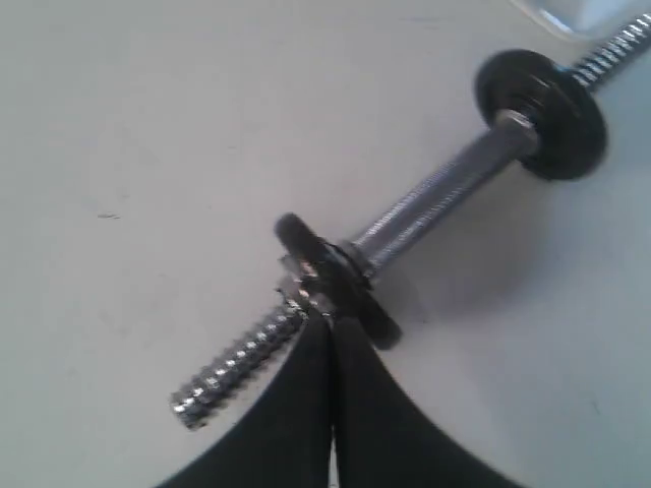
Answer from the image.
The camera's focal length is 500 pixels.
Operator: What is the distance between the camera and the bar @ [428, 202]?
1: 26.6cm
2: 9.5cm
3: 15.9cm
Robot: 1
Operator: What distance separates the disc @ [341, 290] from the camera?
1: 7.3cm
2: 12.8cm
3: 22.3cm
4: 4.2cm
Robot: 3
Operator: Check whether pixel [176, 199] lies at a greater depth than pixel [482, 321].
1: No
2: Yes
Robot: 2
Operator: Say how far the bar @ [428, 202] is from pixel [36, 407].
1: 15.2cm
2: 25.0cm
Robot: 2
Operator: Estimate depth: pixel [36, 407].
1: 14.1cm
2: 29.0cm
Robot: 2
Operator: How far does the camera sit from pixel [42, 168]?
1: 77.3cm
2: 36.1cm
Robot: 2
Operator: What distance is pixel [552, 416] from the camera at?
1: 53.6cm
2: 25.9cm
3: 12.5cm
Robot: 2
